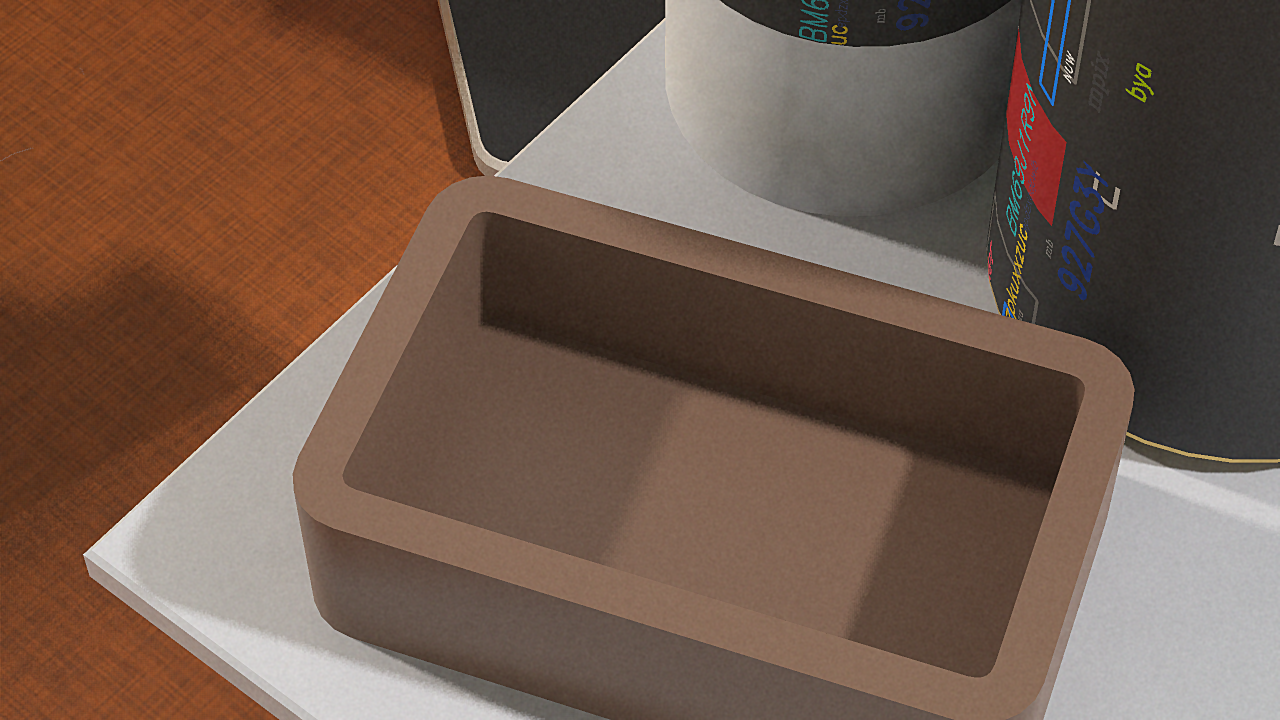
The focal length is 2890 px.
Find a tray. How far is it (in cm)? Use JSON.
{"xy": [704, 475], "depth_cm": 42.8}
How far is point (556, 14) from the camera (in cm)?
71.9
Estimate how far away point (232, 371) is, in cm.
66.7
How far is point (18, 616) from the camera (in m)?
0.628
